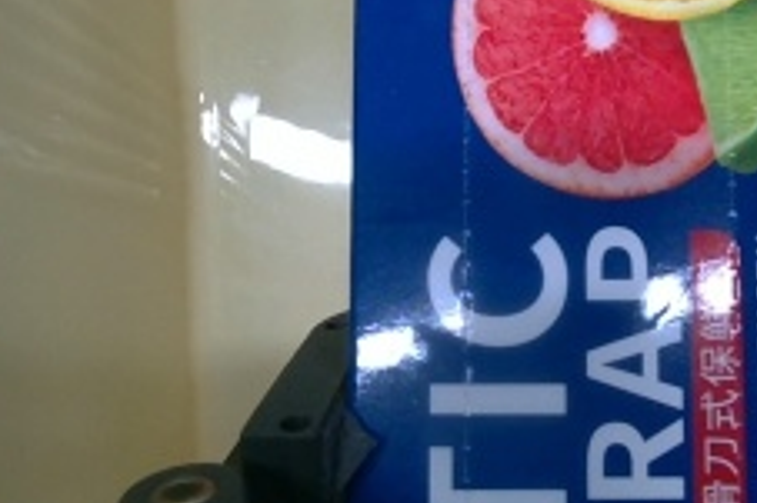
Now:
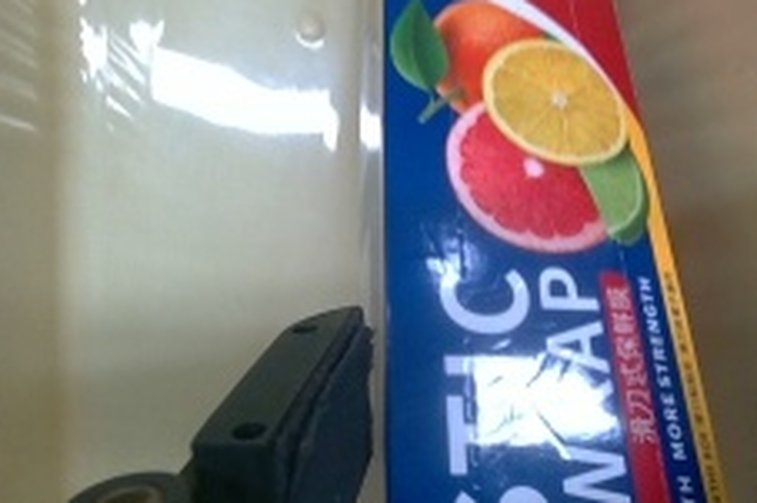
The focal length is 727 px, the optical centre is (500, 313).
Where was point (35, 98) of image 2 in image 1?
[169, 176]
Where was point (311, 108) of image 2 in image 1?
hidden
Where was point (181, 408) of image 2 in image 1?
hidden
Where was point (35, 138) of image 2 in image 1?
[169, 205]
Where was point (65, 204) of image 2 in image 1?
[191, 254]
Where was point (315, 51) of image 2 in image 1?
hidden
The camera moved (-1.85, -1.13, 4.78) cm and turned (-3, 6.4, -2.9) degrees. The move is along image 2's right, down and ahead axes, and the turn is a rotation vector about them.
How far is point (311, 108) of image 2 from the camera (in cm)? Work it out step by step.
Match in image 1: hidden, so can't triangulate
Estimated depth ≈ 22.4 cm
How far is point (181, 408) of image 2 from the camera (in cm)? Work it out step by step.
Match in image 1: hidden, so can't triangulate
Estimated depth ≈ 22.3 cm
